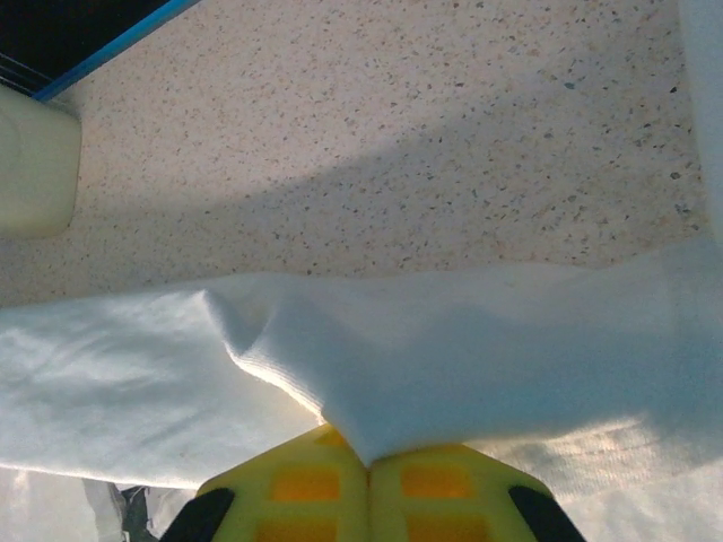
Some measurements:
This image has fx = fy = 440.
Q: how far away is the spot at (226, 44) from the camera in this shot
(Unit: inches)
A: about 13 inches
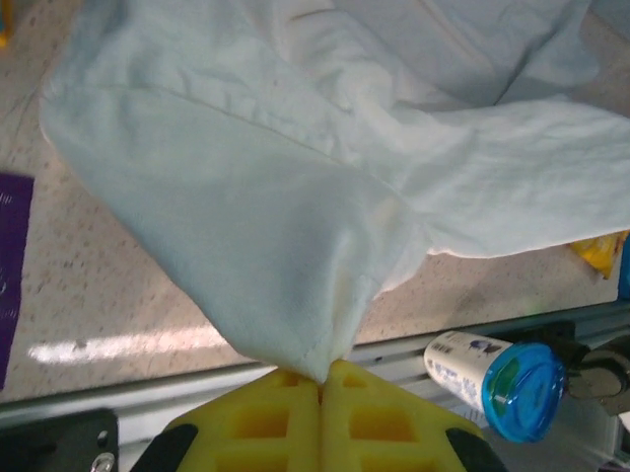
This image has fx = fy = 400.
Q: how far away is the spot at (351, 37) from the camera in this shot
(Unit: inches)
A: about 13 inches
